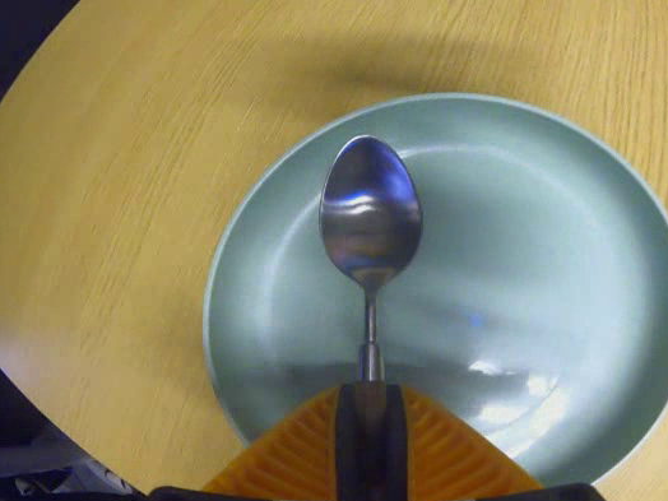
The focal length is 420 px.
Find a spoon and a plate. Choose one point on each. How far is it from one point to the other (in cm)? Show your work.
Spoon: at (369, 196), depth ≈ 17.0 cm
Plate: at (538, 305), depth ≈ 16.8 cm
Offset across the image ≈ 9.0 cm
Depth offset = 17.0 − 16.8 = 0.2 cm
Straight-line distance = √(offset across the image² + depth offset²) = √(9.0² + 0.2²) = 9.0 cm
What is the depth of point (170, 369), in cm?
19.7
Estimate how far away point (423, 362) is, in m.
0.170
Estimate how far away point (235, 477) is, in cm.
8.2
